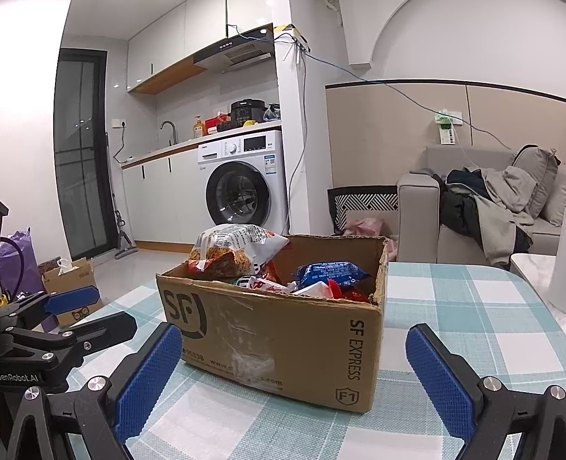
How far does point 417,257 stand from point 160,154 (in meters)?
2.15

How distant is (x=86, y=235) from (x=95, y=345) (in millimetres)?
2758

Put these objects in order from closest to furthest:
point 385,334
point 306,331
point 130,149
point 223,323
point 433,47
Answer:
point 306,331, point 223,323, point 385,334, point 433,47, point 130,149

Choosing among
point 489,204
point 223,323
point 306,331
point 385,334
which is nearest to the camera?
point 306,331

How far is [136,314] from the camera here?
377 millimetres

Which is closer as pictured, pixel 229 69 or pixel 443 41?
pixel 443 41

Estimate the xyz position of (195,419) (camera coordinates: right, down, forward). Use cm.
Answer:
(-7.8, 16.1, 18.4)

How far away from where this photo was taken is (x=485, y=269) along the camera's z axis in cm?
39.0

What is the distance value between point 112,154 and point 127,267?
1.21 m

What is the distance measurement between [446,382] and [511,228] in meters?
1.24

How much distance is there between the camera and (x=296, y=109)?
1487 millimetres

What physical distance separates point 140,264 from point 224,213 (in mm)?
1001

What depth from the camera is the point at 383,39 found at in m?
1.62

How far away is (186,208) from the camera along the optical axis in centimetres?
217.0

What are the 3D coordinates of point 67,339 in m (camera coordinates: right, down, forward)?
(-0.120, 0.056, 0.105)

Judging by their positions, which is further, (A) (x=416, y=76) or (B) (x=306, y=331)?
(A) (x=416, y=76)

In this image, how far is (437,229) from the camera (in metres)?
1.08

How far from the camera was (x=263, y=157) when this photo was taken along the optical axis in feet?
5.28

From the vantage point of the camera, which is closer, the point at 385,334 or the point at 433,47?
the point at 385,334

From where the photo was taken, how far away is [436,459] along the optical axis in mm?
114

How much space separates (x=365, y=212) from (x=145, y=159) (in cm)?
202.9

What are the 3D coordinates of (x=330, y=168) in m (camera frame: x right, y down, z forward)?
(0.365, -0.474, 2.042)

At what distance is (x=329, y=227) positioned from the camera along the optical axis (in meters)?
2.01
